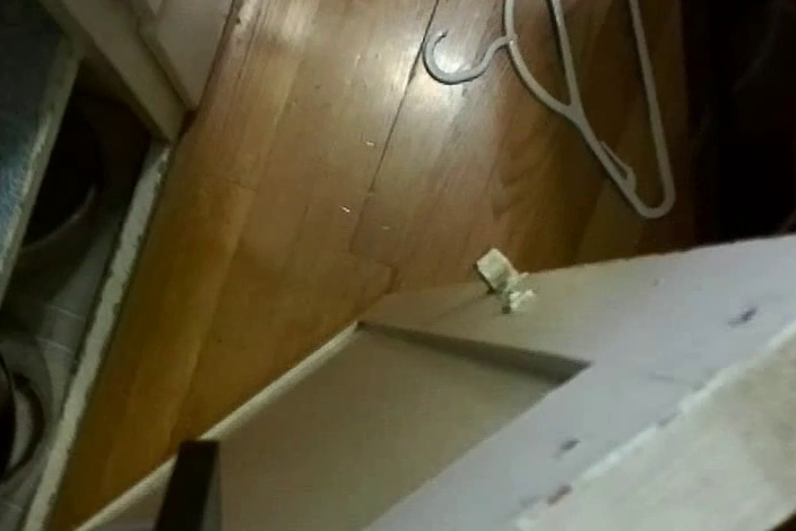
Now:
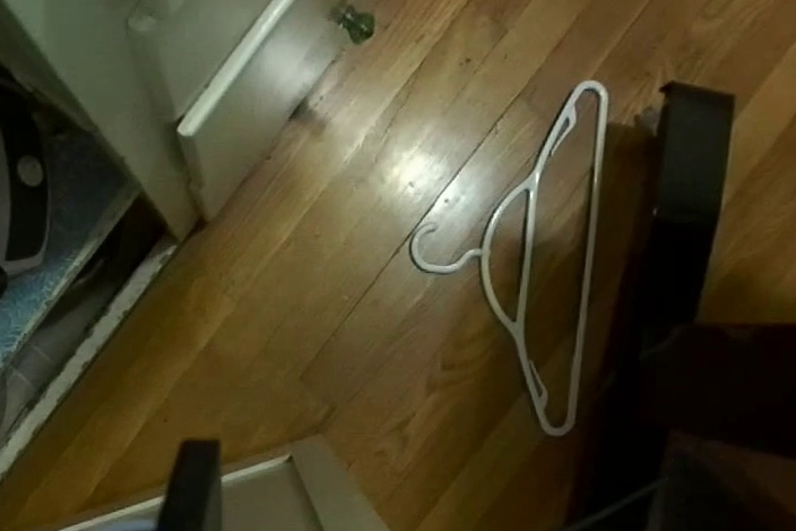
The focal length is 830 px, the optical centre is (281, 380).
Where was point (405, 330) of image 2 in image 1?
[448, 157]
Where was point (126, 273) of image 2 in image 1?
[126, 196]
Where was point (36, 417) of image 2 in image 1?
[83, 379]
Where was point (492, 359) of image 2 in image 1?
[557, 156]
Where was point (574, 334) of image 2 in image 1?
[644, 96]
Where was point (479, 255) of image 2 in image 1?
[506, 43]
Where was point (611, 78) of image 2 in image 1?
out of view
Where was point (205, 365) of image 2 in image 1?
[242, 268]
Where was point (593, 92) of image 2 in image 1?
out of view
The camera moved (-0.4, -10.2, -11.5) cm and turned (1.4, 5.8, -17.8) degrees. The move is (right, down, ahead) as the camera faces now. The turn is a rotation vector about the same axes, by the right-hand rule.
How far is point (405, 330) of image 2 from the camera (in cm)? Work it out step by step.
Match in image 1: (448, 157)
Lens distortion: small
Corrected for the turn = (448, 157) rotated by (-1.4, -5.8, 17.8) degrees = (418, 230)
Parallax in y = 230 − 330 = -100 px
Pixels from centre = 230 − 380 = -150 px
Depth = (focal length × move down − pixels from centre × move ahead) / parallax = (830 × (-10.2) − (-150) × (-11.5)) / (-100) = (-8466 − 1725) / (-100) = -10191 / (-100) = 101.9 cm
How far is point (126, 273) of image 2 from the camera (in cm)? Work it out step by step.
Match in image 1: (126, 196)
Lens distortion: small
Corrected for the turn = (126, 196) rotated by (-1.4, -5.8, 17.8) degrees = (102, 161)
Parallax in y = 161 − 273 = -112 px
Pixels from centre = 161 − 380 = -219 px
Depth = (focal length × move down − pixels from centre × move ahead) / parallax = (830 × (-10.2) − (-219) × (-11.5)) / (-112) = (-8466 − 2518.5) / (-112) = -10984.5 / (-112) = 98.1 cm
